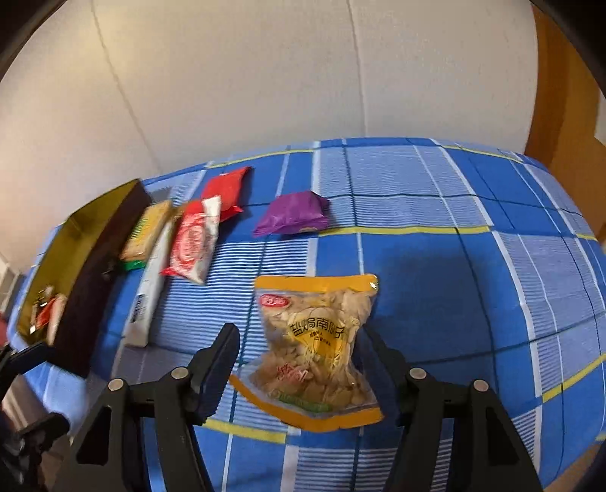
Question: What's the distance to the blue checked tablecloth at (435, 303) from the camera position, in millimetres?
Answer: about 141 mm

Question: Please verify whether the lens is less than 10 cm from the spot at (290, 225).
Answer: nope

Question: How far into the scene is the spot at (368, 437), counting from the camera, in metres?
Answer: about 0.101 m

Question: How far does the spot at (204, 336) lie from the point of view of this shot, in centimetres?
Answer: about 16.0 cm

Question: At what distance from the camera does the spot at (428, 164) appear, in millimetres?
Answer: about 232 mm

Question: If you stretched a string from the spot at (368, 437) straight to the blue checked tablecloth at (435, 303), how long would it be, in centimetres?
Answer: about 9.9 cm

